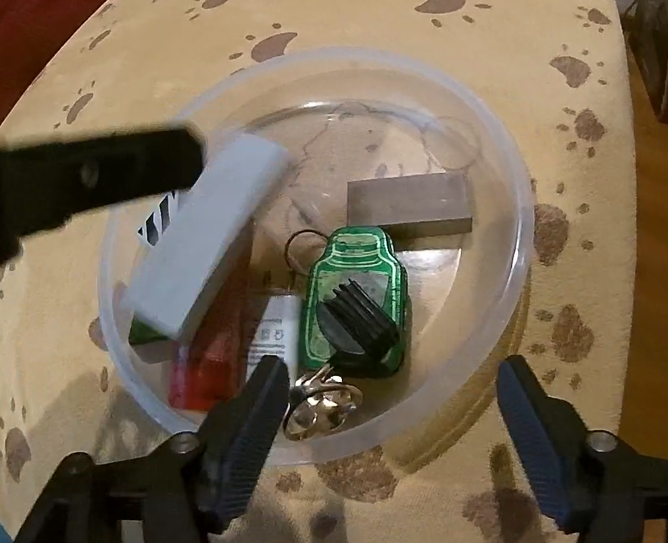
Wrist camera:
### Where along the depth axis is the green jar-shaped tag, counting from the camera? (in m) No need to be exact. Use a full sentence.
The green jar-shaped tag appears at a camera distance of 0.15 metres.

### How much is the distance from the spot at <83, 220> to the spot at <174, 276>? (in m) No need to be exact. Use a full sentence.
The real-world distance between the spot at <83, 220> and the spot at <174, 276> is approximately 0.19 metres.

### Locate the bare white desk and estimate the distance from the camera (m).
I can't tell, because I don't see any bare white desk.

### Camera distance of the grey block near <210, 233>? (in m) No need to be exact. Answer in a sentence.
The distance between the camera and the grey block near <210, 233> comes out to 0.15 metres.

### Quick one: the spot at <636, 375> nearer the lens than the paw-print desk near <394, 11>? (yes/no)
no

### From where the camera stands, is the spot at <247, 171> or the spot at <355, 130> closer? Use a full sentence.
Of the spot at <355, 130> and the spot at <247, 171>, the one nearer the lens is the spot at <247, 171>.

